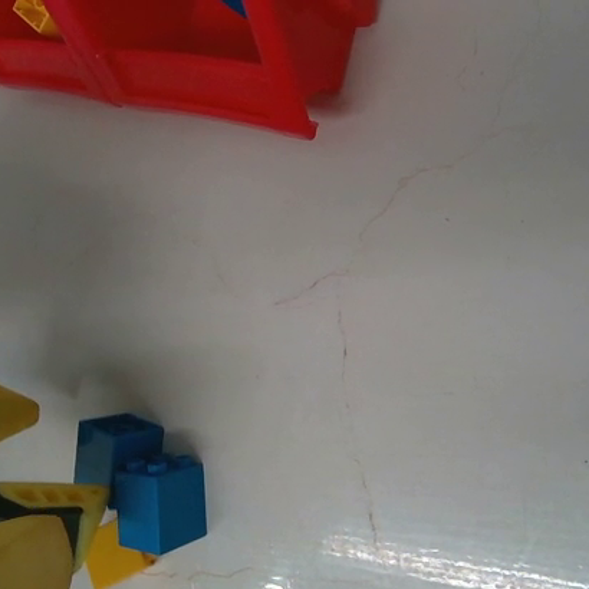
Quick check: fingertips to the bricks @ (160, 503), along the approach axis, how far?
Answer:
Looks like 14.0cm.
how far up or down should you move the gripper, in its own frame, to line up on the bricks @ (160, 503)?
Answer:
Move 11.9cm down.
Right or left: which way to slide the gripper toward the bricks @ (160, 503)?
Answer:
Left, as far as I can tell.
